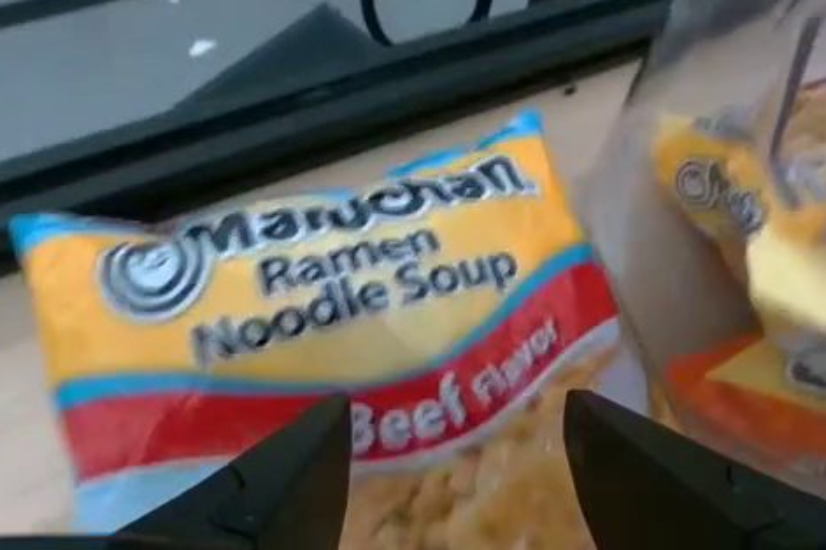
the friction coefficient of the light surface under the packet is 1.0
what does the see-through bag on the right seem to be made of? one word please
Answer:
plastic
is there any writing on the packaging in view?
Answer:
yes, there is
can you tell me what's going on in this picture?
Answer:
a maruchan beef flavor ramen noodle soup packet lies on a light surface in front of dark gripper fingers, with a clear bag holding more packaged items to the right.
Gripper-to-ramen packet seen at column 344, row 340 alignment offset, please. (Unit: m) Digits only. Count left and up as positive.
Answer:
0.022, 0.009
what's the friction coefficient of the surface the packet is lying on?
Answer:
it's 1.0
